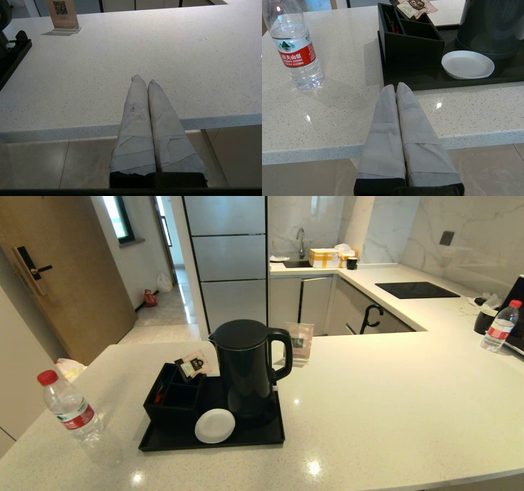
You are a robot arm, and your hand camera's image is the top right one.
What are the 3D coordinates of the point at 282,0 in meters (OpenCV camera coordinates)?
(-0.169, -0.149, 0.295)

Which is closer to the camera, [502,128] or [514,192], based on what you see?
[502,128]

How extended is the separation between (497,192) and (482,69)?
3.422 feet

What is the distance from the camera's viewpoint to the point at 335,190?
3.657 ft

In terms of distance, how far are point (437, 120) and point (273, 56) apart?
0.450 meters

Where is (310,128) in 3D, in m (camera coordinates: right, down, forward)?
(-0.141, 0.053, 0.331)

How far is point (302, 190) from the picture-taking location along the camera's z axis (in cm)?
67.9

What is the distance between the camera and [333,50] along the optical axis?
20.46 inches

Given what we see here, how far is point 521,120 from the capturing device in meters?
0.339

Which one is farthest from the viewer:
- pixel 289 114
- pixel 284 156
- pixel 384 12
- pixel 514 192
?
pixel 514 192

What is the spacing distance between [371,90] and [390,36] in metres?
0.109

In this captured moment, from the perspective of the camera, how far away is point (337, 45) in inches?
21.10

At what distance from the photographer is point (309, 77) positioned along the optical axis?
380mm

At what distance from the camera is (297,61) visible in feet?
1.142

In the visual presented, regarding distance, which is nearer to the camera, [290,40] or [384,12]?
[290,40]

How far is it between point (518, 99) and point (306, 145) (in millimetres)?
376

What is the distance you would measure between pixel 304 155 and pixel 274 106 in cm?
13.2

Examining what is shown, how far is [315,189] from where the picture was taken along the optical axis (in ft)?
2.690

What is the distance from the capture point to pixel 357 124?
0.334 metres

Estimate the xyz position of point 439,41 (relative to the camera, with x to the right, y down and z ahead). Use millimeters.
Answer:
(91, -110, 400)

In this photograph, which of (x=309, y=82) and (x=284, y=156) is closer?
(x=284, y=156)

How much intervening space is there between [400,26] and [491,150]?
1246mm

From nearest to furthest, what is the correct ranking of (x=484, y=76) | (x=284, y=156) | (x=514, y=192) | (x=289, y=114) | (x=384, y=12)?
(x=284, y=156), (x=289, y=114), (x=484, y=76), (x=384, y=12), (x=514, y=192)
